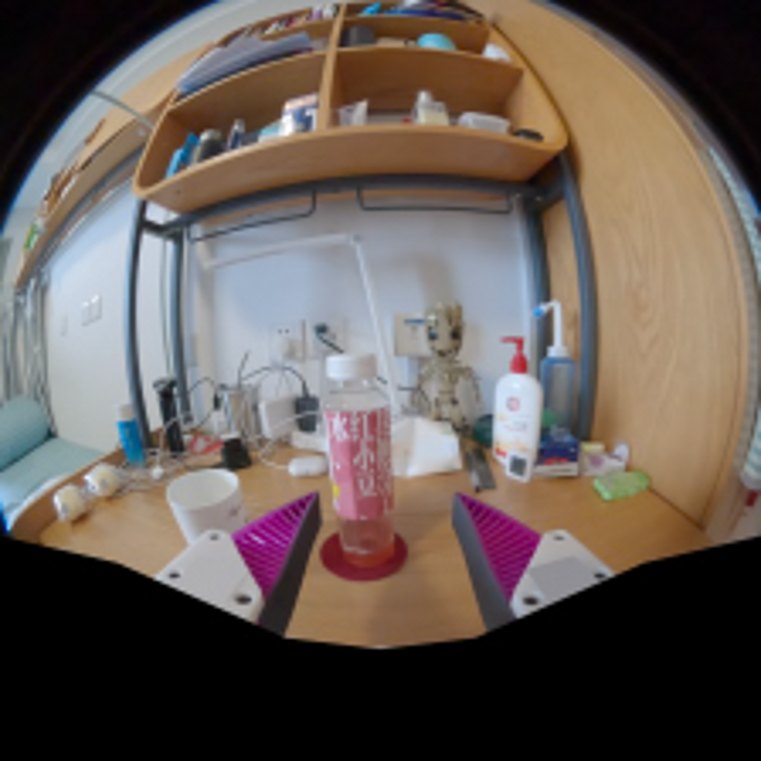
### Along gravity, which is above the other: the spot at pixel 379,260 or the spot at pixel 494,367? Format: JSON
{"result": "spot at pixel 379,260"}

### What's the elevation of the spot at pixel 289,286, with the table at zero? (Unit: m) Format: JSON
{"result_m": 0.315}

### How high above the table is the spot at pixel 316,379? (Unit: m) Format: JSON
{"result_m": 0.113}

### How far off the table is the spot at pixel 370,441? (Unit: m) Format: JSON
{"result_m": 0.135}

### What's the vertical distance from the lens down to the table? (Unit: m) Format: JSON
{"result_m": 0.216}

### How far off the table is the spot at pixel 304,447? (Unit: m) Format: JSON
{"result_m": 0.000}

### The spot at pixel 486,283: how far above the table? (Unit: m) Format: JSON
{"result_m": 0.304}

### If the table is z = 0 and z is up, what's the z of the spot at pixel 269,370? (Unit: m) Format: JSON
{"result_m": 0.138}

